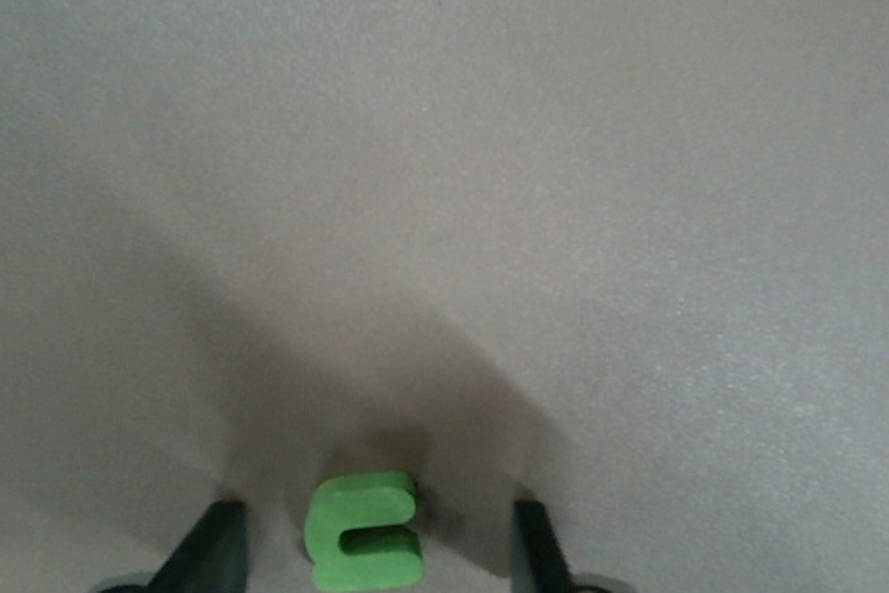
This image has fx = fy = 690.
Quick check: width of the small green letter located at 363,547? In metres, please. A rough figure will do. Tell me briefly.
I'd estimate 0.02 m.

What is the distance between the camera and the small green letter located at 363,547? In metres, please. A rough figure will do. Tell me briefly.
Depth: 0.14 m.

